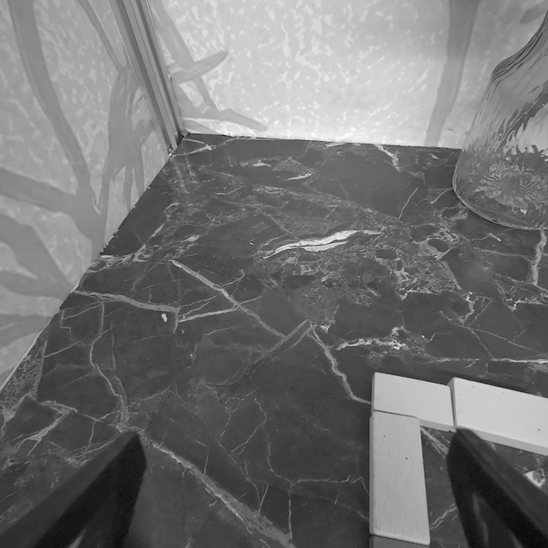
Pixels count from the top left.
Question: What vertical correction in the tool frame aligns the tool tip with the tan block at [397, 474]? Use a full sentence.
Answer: The TCP, moving up or down in the tool frame to center on the tan block at [397, 474], needs to go 8.9 centimeters down.

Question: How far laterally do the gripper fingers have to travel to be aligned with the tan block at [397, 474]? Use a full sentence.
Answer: Measured sideways from the fingers, the position of the tan block at [397, 474] is 5.8 centimeters right.

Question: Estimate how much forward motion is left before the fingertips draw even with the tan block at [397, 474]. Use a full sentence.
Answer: In the gripper's forward direction, the gap from the tips to the tan block at [397, 474] measures 4.6 centimeters.

